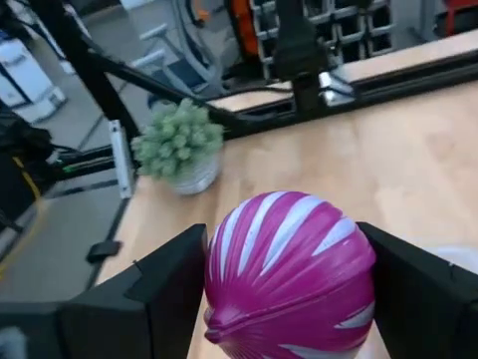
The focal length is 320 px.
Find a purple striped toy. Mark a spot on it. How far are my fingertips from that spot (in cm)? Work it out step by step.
Where the fingertips would meet: at (279, 237), depth ≈ 10.9 cm
Purple striped toy: at (292, 255), depth ≈ 7.9 cm
Forward = object depth − fingertip depth = 7.9 − 10.9 = -3.0 cm
Right of the fingertips ≈ 0.0 cm
Down from the fingertips ≈ 0.0 cm
Total distance = √(forward² + right² + down²) = √((-3.0)² + 0.0² + 0.0²) = 3.0 cm
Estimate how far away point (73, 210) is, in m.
2.217
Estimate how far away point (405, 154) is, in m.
0.480
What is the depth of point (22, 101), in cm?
346.5
